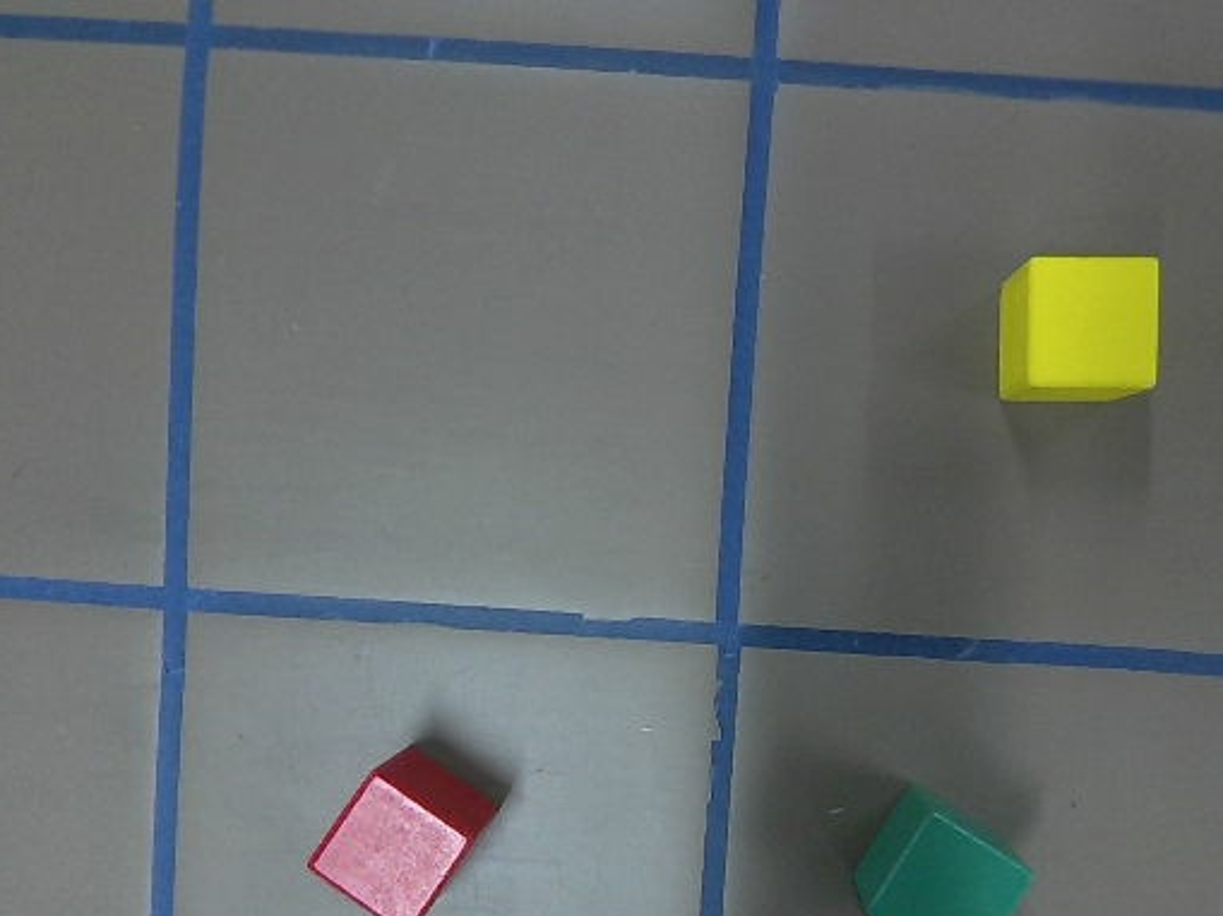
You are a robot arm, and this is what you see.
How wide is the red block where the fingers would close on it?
4.9 centimetres

